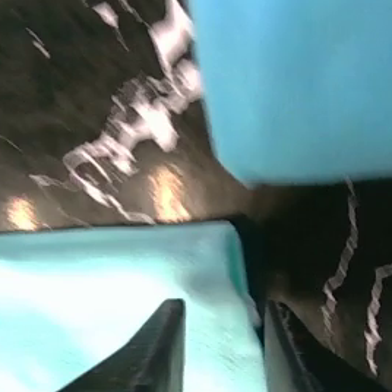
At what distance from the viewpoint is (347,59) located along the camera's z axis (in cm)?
10.8

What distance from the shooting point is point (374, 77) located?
10.7 cm

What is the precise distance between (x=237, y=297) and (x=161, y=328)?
0.047 meters

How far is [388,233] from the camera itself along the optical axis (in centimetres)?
14.2

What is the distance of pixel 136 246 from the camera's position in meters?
0.166

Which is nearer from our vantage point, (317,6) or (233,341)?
(317,6)

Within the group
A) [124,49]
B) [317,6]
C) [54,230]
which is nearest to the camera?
[317,6]

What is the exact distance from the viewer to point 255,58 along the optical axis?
0.115m

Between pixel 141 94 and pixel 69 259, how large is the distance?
5.6cm

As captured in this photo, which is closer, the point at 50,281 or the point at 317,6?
the point at 317,6

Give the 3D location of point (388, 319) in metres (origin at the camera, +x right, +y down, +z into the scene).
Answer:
(0.051, 0.033, 0.148)

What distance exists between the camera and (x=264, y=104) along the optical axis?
0.118m

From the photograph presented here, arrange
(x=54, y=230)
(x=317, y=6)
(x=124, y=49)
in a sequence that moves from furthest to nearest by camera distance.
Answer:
1. (x=54, y=230)
2. (x=124, y=49)
3. (x=317, y=6)

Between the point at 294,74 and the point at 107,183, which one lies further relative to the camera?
the point at 107,183

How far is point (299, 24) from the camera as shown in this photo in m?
0.110

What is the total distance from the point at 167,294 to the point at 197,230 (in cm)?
2.3

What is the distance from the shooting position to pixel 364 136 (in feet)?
0.372

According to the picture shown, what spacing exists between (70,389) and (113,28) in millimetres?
97

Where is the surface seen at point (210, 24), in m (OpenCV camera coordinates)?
(0.003, -0.034, 0.116)

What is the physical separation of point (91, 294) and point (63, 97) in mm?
59

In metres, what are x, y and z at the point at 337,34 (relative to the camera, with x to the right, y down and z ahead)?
(0.026, -0.030, 0.107)

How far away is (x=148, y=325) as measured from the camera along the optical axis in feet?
0.401
